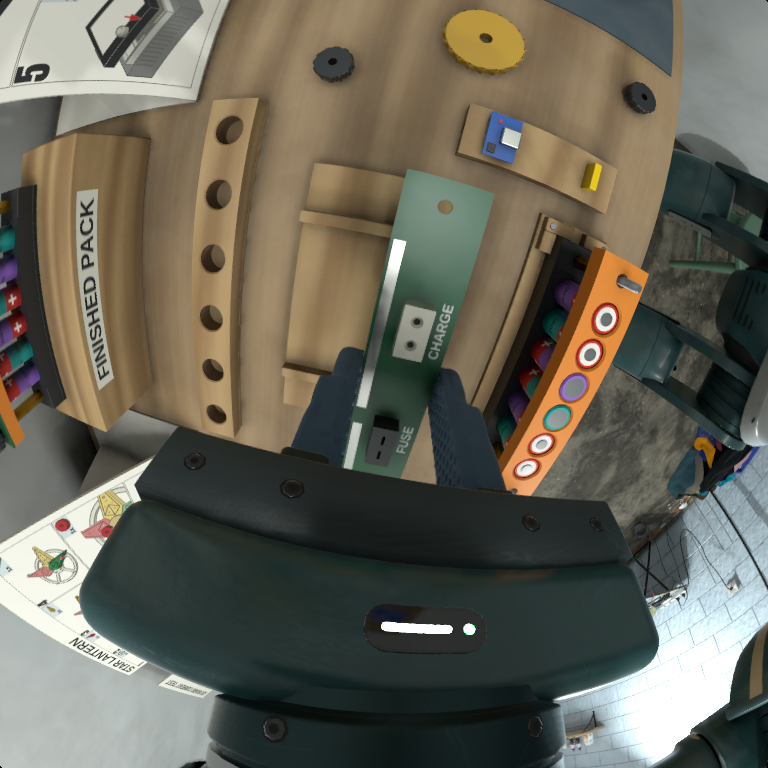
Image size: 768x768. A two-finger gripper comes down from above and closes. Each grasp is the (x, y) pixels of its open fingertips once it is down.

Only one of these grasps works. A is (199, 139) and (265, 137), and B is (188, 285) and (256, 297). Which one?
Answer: B

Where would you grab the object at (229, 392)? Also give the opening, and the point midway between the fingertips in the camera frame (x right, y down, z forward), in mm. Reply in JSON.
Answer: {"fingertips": [[189, 280], [254, 290]], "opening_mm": 58, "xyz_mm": [-122, -74, 216]}

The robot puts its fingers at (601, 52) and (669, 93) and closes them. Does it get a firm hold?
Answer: No

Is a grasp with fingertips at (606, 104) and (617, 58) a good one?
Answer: No

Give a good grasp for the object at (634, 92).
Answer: [[620, 72], [649, 126]]

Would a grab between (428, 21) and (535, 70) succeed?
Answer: Yes

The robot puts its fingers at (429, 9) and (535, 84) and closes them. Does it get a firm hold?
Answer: Yes

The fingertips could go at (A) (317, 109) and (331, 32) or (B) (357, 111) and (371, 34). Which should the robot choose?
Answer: A

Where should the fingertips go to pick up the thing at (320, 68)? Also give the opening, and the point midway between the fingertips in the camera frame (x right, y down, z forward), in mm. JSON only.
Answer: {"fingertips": [[302, 83], [370, 55]], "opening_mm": 48, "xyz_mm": [-30, -202, 138]}

